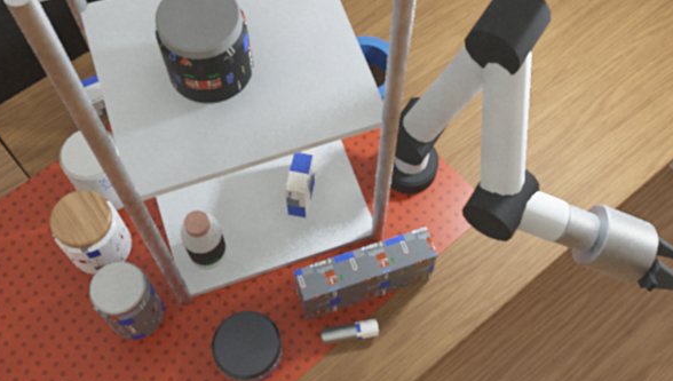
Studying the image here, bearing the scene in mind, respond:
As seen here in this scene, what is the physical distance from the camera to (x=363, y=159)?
118.4cm

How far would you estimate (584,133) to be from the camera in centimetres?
120.4

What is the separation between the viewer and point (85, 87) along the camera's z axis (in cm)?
118.7

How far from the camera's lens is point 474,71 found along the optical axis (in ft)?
2.77

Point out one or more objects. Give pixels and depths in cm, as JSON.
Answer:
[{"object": "can", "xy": [247, 347], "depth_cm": 104.1}, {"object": "jar", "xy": [89, 230], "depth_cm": 102.8}, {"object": "battery", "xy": [349, 332], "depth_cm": 106.3}, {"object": "box", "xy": [365, 272], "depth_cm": 102.3}]

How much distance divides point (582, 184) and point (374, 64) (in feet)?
1.14

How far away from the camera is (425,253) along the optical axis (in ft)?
3.39

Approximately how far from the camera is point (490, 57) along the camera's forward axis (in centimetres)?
79.2

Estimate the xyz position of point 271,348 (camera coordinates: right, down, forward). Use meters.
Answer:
(-0.078, 0.192, 1.041)

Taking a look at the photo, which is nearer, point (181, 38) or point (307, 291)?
point (181, 38)

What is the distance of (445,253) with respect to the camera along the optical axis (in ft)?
3.71

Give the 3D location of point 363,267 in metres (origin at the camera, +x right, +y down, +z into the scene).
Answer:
(0.033, 0.093, 1.026)

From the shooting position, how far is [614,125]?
3.967 feet

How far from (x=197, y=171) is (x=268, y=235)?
320 millimetres

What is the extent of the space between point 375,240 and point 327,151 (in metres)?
0.14

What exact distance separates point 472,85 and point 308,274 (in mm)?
313
